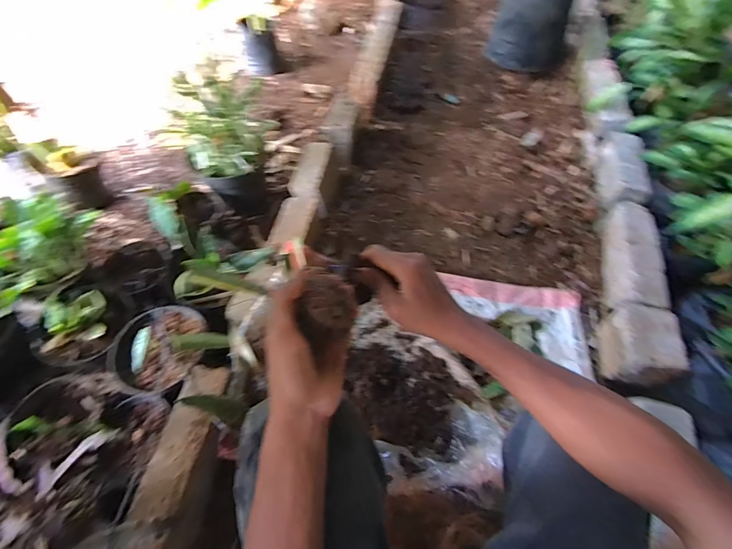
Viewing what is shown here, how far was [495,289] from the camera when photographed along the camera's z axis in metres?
1.007

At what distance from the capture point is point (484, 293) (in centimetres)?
98.6

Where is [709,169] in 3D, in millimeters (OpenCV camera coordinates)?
(809, -248, 896)

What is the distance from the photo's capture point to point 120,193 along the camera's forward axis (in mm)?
1175

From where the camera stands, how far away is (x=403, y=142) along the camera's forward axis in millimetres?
1349

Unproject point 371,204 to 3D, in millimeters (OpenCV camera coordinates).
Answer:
(17, -209, 1138)

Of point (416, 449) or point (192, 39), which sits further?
point (192, 39)

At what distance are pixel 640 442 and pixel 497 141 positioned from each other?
1.266 meters

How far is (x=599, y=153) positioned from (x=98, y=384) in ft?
4.900

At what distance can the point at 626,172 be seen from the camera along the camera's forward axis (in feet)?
3.618

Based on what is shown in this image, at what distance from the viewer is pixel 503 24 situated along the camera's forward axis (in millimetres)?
1560

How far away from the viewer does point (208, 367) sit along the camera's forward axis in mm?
751

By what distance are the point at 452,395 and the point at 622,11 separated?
1.764 meters

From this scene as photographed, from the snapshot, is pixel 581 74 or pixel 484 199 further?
pixel 581 74

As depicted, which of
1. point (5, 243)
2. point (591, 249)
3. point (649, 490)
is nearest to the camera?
point (649, 490)

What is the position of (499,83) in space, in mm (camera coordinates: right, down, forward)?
(525, -749, 1494)

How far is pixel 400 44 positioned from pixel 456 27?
0.455m

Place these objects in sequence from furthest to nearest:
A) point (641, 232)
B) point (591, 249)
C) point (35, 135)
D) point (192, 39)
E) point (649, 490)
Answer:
point (192, 39), point (35, 135), point (591, 249), point (641, 232), point (649, 490)

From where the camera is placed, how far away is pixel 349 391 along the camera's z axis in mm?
808

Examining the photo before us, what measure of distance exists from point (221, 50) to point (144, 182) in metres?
0.732

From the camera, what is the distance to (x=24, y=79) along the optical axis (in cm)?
143.0

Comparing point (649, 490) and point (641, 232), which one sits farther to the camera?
point (641, 232)

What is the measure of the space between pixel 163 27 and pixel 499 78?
1.493m
